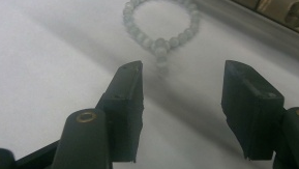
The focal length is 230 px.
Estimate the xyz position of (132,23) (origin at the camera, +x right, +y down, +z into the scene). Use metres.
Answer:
(-0.010, -0.039, 0.145)

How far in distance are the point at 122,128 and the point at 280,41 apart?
0.12 m

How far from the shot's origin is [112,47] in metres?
0.14

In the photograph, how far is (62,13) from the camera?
5.96 inches

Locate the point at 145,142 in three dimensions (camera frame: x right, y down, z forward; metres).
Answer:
(-0.002, 0.028, 0.111)

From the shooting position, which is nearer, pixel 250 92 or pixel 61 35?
pixel 250 92

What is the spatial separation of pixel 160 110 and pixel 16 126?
0.07 m

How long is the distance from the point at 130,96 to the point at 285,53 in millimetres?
105

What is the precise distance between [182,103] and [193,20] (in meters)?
0.06

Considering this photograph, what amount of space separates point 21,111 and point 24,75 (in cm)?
2.2

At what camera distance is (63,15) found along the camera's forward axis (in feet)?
0.50

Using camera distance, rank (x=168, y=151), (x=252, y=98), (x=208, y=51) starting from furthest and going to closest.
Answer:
(x=208, y=51) > (x=168, y=151) > (x=252, y=98)

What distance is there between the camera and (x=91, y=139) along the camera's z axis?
0.206 feet

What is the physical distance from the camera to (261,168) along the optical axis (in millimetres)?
103

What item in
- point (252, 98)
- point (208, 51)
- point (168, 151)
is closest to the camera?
point (252, 98)

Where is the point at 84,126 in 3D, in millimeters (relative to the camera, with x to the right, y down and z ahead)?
(-19, 13, 68)

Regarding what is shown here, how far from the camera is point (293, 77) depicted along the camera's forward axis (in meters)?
0.12

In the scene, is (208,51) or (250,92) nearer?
(250,92)

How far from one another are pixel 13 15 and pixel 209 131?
14.3 centimetres

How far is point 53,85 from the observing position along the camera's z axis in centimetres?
12.8

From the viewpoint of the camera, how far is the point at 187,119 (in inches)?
4.53

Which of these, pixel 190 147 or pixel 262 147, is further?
pixel 190 147

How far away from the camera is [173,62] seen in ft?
0.43
